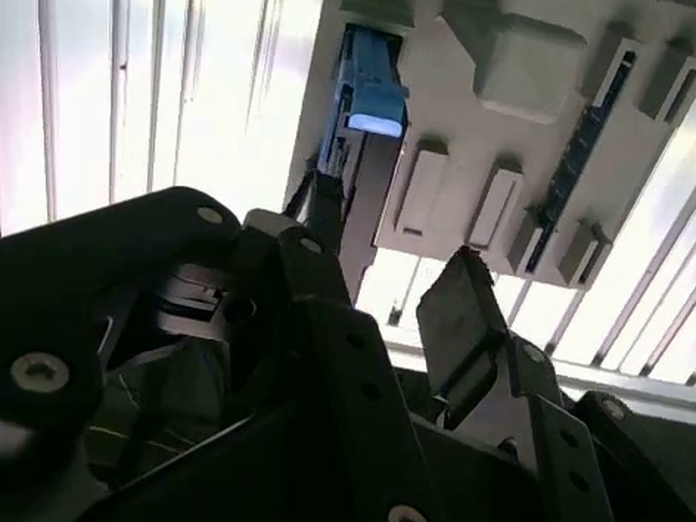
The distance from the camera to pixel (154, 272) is 91 millimetres.
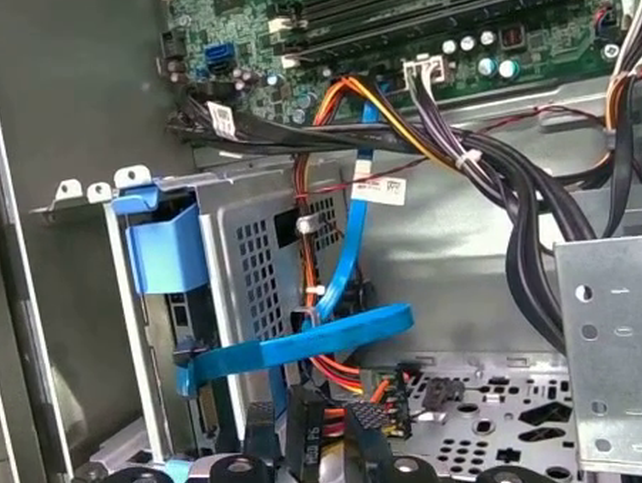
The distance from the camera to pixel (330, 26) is 300 millimetres.
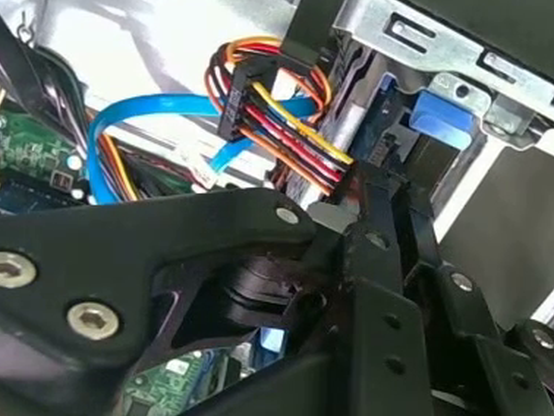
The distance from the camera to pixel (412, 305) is 95 millimetres.
